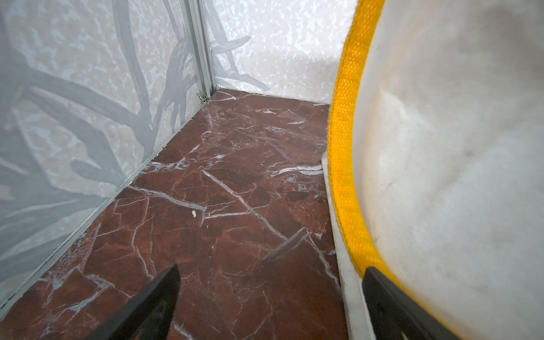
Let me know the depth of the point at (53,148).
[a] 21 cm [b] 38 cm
[a]
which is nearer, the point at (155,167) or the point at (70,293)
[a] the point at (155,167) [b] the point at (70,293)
[b]
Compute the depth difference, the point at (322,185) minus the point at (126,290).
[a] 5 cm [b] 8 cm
[b]
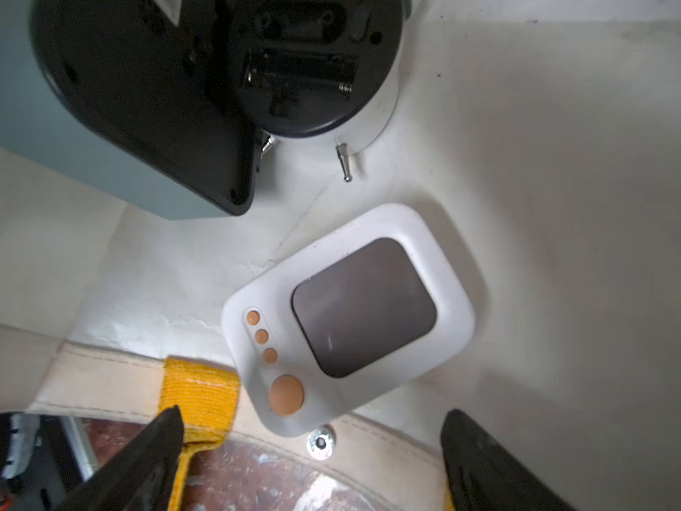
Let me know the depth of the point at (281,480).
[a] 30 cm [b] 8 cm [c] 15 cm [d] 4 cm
[c]
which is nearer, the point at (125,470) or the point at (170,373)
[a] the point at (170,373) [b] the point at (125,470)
[b]
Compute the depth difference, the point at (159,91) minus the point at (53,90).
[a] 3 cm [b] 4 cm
[a]
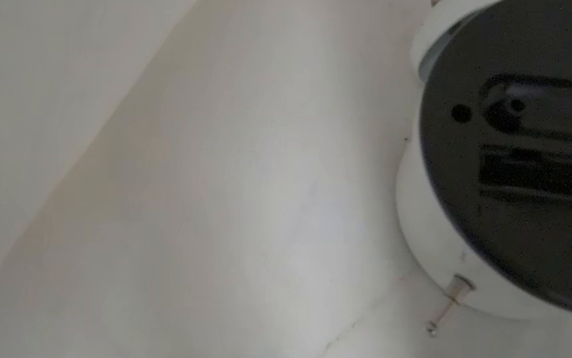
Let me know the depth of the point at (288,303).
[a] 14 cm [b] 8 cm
[a]
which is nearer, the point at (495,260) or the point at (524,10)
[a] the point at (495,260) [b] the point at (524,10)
[a]
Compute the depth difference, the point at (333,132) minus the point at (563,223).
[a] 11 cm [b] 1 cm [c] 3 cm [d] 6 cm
[d]
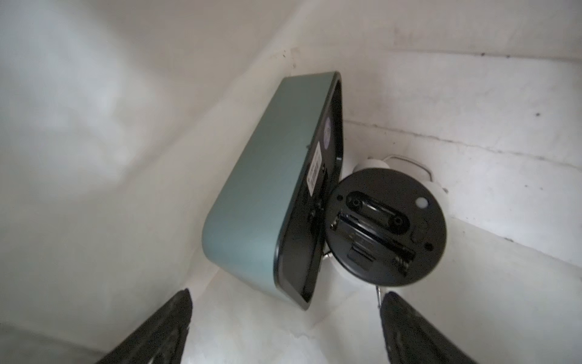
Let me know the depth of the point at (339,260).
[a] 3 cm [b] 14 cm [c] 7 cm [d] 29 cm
[b]
